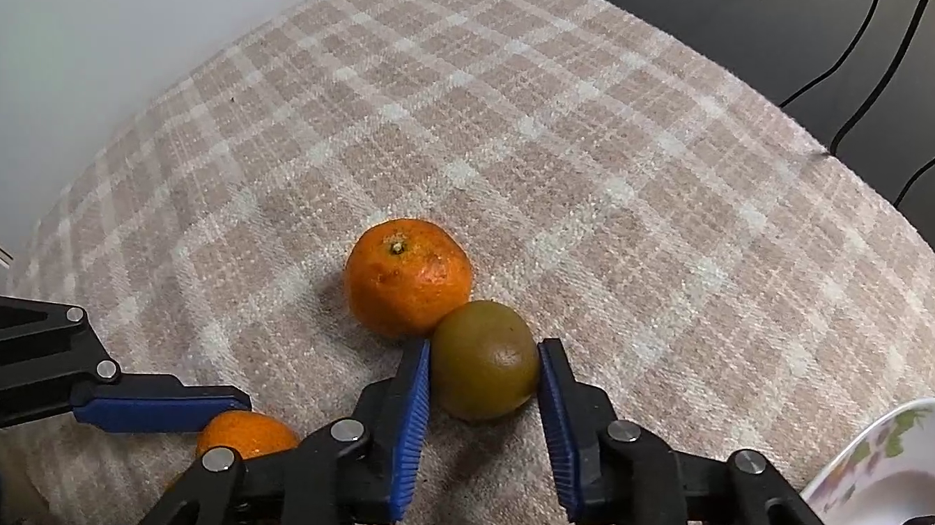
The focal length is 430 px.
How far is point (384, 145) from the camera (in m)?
0.18
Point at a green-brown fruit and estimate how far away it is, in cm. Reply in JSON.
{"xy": [481, 349], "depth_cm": 10.8}
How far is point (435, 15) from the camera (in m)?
0.23
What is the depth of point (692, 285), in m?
0.14
